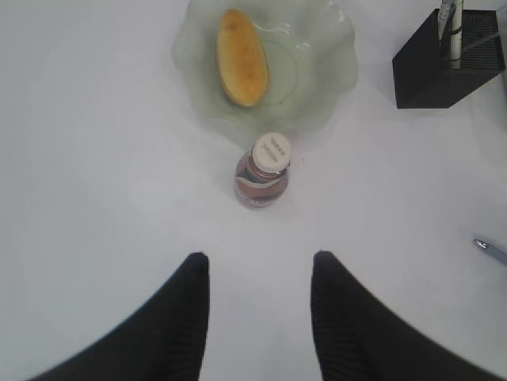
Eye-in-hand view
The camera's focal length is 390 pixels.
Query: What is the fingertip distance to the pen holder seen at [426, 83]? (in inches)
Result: About 15.8in straight-line.
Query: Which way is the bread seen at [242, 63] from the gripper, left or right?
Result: I'm going with left.
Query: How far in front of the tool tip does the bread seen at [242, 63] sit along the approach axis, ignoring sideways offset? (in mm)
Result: About 356mm.
